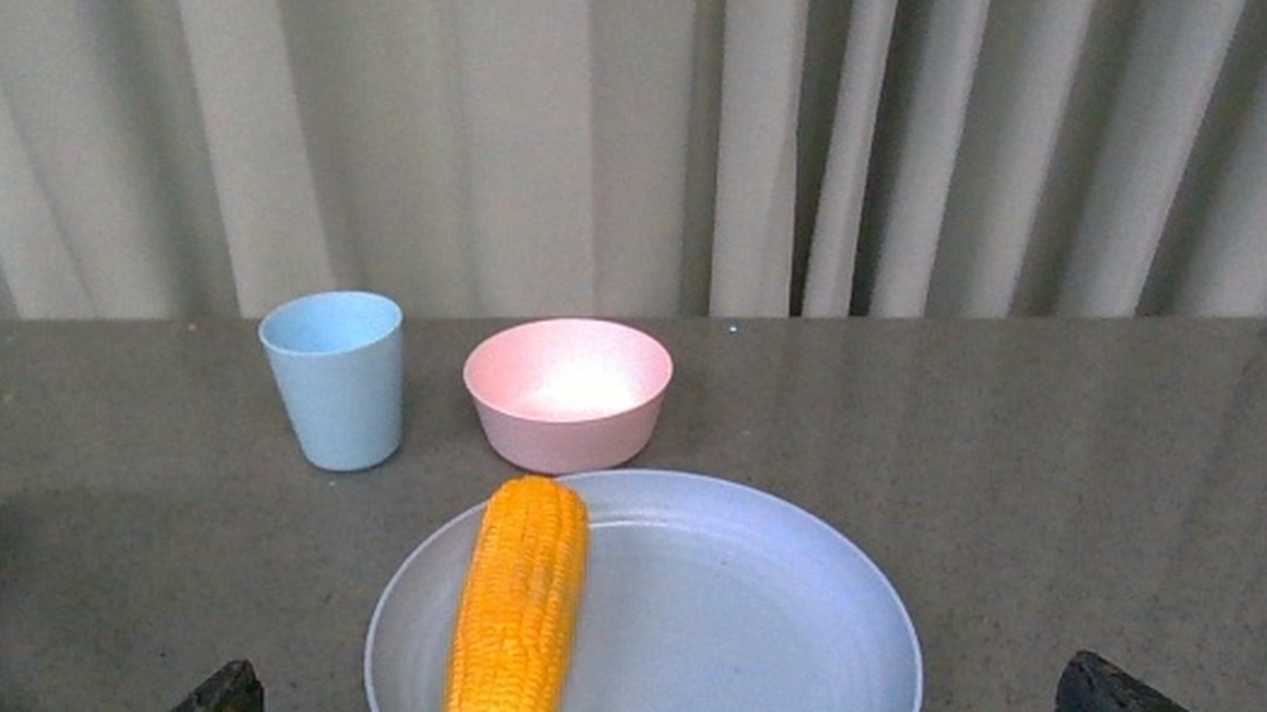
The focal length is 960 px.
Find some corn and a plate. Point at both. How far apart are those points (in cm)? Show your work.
Corn: at (515, 631), depth ≈ 37.4 cm
Plate: at (739, 708), depth ≈ 39.3 cm
Gap in the image plane ≈ 9.7 cm
Depth gap = 39.3 - 37.4 = 1.9 cm
Total distance = sqrt(gap in the image plane^2 + depth gap^2) = sqrt(9.7^2 + 1.9^2) = 9.9 cm
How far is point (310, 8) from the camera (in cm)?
60.5
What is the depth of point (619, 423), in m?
0.521
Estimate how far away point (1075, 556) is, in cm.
48.1
